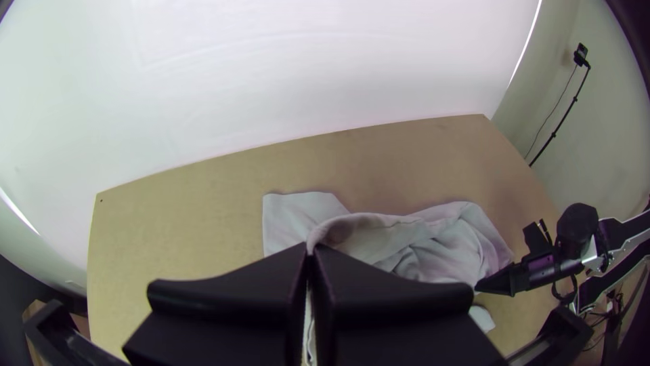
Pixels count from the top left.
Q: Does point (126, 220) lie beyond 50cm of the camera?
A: No
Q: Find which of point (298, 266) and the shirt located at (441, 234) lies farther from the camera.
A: The shirt located at (441, 234)
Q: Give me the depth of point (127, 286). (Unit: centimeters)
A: 27.5cm
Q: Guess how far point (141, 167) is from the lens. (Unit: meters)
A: 0.394m
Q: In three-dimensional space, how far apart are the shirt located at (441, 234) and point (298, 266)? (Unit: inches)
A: 14.3in
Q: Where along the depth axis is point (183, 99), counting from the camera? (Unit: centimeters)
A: 34.1cm
